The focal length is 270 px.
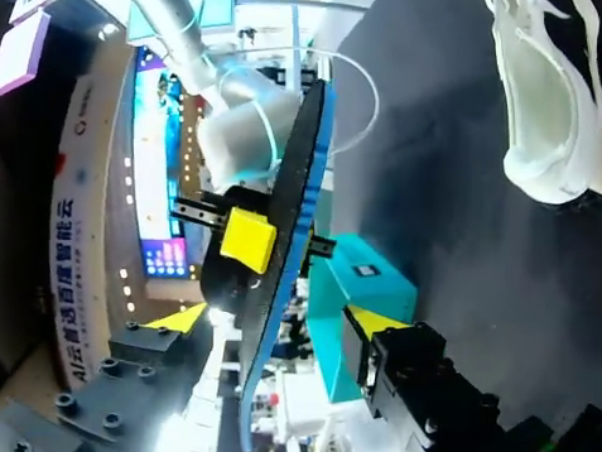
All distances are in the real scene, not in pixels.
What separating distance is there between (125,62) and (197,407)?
766.8 cm

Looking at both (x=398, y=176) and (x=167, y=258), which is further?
(x=167, y=258)

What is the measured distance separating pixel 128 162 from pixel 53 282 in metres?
3.429

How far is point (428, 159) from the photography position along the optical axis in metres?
0.420

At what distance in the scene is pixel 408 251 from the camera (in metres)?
0.502

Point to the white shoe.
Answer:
(545,86)

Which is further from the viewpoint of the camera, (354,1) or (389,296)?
(354,1)

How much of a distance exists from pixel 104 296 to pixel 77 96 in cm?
422.6

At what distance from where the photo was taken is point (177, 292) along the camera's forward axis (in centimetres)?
652.2

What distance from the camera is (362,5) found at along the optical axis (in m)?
1.911

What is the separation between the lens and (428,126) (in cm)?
40.5

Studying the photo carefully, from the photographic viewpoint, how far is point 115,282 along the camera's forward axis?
5.076 m

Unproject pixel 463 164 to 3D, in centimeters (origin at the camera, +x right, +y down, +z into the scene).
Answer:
(23.9, -8.3, 33.0)

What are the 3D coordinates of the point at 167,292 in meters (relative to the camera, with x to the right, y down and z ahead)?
(-3.581, 1.866, 6.463)

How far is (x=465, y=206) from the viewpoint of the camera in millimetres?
335

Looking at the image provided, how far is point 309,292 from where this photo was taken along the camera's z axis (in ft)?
2.738

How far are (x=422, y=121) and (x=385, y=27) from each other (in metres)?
0.273

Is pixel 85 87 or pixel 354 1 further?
pixel 85 87
